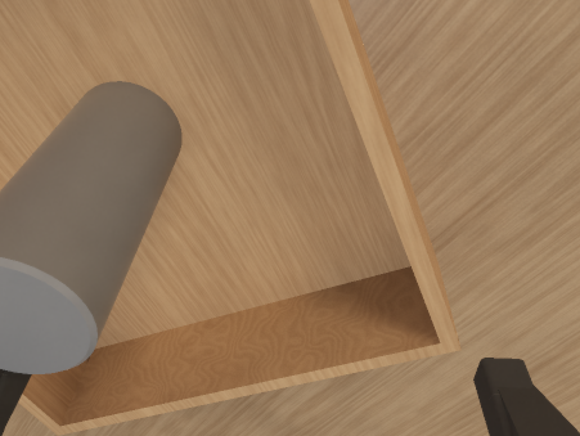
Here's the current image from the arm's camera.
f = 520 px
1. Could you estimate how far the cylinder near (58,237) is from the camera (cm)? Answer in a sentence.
The depth is 10.6 cm.
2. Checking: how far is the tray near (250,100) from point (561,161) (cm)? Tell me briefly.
approx 10.6 cm
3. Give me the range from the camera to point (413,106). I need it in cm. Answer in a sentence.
It's roughly 16.7 cm from the lens.
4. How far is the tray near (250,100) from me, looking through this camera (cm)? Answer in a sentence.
I'd say 16.5 cm.
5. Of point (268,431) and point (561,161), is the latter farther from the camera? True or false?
False
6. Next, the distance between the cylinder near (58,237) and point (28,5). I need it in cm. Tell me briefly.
8.4 cm or so.
